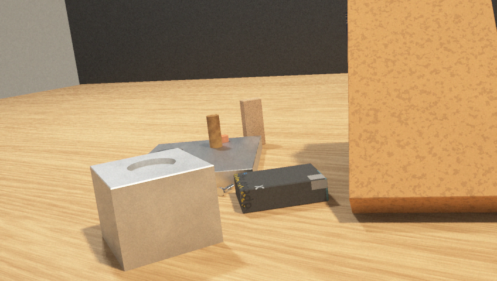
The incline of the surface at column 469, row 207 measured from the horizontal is 41°.
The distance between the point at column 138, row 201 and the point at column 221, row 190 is 0.127 m.
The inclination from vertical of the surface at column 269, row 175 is 90°.
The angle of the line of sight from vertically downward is 78°.
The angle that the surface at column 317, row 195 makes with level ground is 90°.
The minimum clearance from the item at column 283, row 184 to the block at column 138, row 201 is 0.032 m.
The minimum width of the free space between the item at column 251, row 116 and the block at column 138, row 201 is 0.202 m.
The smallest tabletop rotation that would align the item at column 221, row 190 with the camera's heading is 34°.
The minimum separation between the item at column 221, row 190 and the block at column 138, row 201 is 0.041 m.
